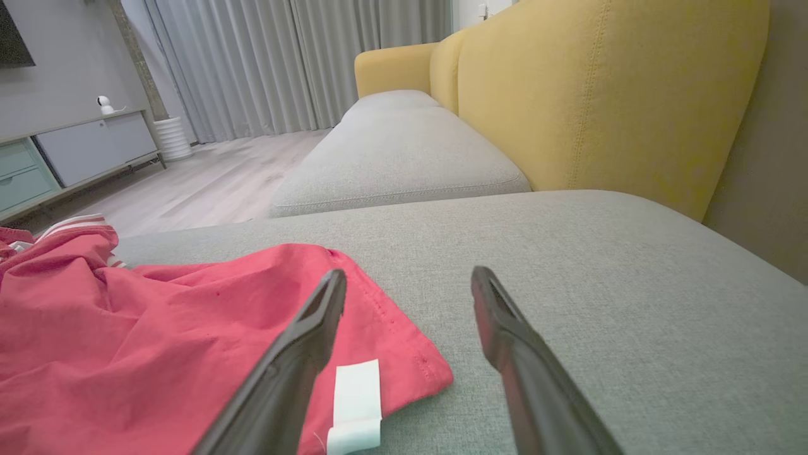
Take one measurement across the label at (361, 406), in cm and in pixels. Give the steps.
Actual span ≈ 2.5 cm
Edges: (333, 406), (380, 406)
Span in the image = 380 - 333 = 47 px
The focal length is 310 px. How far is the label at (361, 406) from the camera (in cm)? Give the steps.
Depth = focal length × actual span / span in the image = 310 × 2.5 / 47 = 16.5 cm
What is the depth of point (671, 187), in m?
0.538
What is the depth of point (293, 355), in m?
0.074
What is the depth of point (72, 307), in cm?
20.7
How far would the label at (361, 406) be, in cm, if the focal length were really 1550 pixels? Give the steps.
Depth = focal length × actual span / span in the image = 1550 × 2.5 / 47 = 82.4 cm
